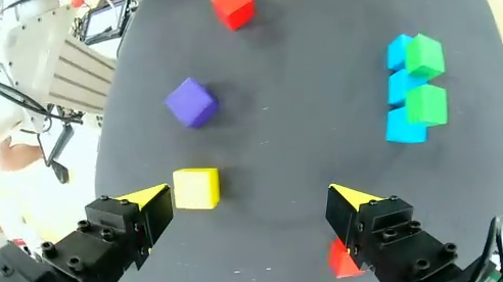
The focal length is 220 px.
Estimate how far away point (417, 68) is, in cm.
14.9
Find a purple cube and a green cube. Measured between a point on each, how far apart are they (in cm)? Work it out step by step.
Purple cube: at (192, 104), depth ≈ 16.4 cm
Green cube: at (426, 103), depth ≈ 13.3 cm
Gap across the image ≈ 18.5 cm
Depth gap = 16.4 - 13.3 = 3.1 cm
Distance = √(gap across the image² + depth gap²) = √(18.5² + 3.1²) = 18.8 cm
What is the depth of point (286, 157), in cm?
18.5
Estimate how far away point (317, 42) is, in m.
0.202
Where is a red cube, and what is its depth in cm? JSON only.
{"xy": [233, 2], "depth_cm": 17.9}
